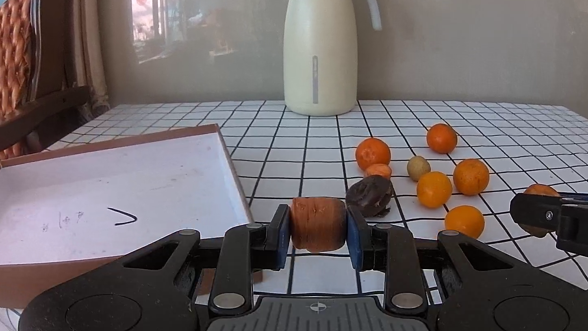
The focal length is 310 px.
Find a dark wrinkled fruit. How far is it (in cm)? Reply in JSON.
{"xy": [367, 196], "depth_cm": 24.9}
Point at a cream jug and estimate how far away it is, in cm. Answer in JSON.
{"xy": [320, 44], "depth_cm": 47.1}
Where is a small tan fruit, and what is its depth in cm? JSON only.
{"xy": [418, 166], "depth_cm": 30.6}
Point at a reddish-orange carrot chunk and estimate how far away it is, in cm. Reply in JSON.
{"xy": [317, 223], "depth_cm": 12.9}
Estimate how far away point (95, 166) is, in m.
0.295
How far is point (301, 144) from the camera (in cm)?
41.0
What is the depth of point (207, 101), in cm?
65.2
